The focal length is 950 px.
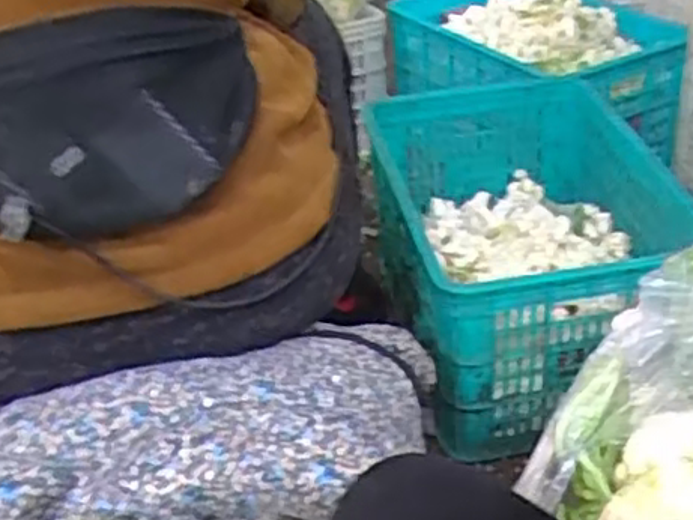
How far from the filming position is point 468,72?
175.4cm

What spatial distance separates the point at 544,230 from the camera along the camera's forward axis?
1257 millimetres

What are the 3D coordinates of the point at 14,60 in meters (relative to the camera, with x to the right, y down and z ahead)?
(-0.213, -0.129, 0.658)

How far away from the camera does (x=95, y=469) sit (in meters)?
0.692

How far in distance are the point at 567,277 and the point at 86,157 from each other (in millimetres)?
532

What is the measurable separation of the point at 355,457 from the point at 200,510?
0.371 ft

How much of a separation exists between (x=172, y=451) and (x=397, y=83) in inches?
57.79

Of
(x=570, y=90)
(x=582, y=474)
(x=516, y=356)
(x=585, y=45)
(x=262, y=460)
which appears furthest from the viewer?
(x=585, y=45)

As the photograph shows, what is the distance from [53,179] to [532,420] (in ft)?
2.190

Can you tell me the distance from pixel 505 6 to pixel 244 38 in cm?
123.2

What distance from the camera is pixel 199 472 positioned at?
663mm

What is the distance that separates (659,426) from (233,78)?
45.5 cm

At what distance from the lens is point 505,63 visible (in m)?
1.647

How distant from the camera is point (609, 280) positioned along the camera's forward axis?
3.296ft

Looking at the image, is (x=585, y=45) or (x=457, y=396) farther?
(x=585, y=45)

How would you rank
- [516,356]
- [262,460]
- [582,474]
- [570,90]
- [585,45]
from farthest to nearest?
[585,45]
[570,90]
[516,356]
[582,474]
[262,460]

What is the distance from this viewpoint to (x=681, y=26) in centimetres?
163.4

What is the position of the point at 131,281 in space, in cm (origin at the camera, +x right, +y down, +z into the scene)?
(-15.5, 1.7, 72.0)

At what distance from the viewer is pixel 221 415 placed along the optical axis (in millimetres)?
697

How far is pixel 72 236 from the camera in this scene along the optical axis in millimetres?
695

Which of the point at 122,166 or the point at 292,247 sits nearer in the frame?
the point at 122,166

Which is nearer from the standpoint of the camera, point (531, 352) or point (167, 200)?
point (167, 200)

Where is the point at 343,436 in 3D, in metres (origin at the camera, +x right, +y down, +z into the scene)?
(-0.001, 0.127, 0.679)
